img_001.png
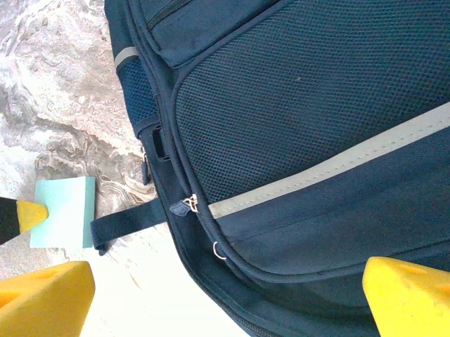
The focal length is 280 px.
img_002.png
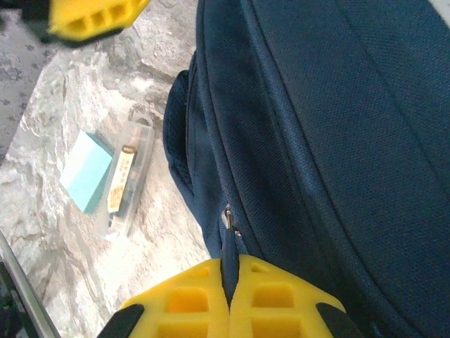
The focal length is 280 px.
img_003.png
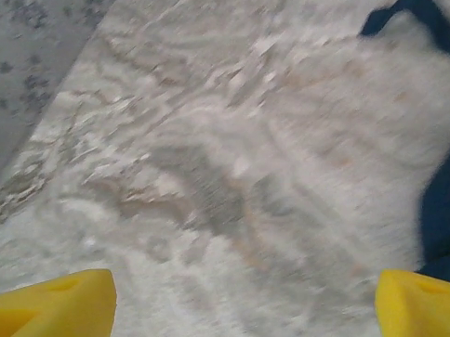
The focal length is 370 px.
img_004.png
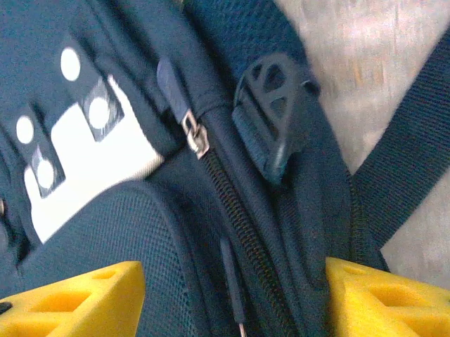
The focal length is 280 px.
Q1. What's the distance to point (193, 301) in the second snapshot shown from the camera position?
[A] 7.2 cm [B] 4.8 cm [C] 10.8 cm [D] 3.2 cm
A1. A

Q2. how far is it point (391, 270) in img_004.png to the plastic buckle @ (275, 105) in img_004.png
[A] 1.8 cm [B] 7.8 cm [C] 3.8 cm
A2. B

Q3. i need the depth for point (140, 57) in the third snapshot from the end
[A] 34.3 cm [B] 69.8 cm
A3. A

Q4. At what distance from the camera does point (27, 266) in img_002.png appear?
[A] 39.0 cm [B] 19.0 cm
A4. A

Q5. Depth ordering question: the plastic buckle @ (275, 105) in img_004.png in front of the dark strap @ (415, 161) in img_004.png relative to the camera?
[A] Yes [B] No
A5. A

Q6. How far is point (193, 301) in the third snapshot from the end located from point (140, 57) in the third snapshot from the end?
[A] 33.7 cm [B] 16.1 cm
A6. A

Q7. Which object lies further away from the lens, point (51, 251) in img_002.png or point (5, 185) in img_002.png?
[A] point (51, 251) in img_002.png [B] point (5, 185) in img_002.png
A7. B

